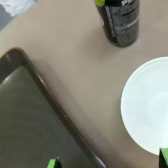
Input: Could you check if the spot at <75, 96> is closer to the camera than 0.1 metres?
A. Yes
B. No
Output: B
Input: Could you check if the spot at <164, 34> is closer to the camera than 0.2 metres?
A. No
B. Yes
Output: A
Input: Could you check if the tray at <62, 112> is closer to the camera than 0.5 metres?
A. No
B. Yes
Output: B
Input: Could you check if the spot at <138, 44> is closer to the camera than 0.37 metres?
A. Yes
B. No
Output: A
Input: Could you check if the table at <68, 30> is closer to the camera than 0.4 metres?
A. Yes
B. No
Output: A
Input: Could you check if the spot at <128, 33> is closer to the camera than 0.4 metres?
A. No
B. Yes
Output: B
